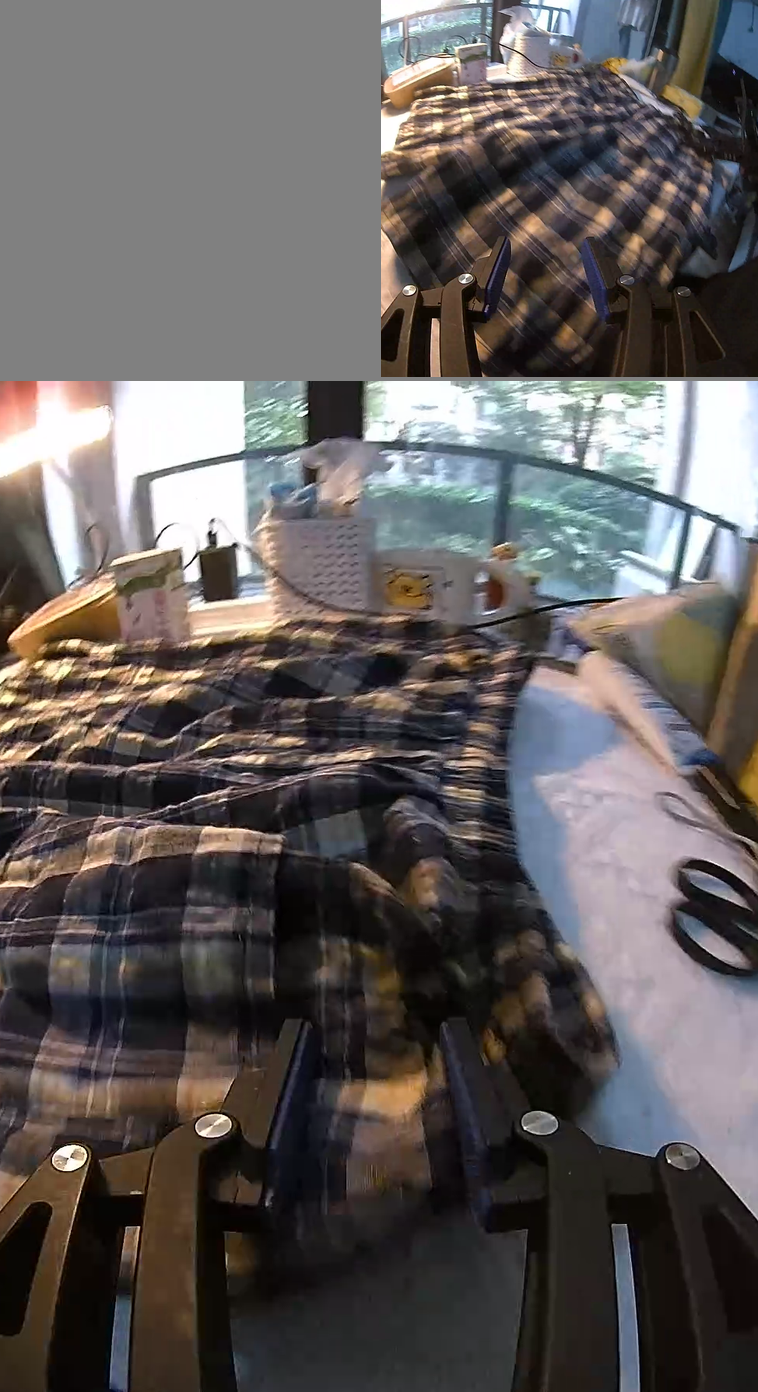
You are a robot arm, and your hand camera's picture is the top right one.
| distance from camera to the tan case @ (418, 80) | 250 millimetres |
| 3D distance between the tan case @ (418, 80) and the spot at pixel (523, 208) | 346 millimetres |
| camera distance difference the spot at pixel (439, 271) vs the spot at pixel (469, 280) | 41 millimetres |
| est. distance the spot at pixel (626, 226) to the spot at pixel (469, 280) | 138 millimetres |
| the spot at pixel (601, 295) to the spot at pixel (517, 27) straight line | 529 millimetres |
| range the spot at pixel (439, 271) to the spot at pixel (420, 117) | 248 millimetres |
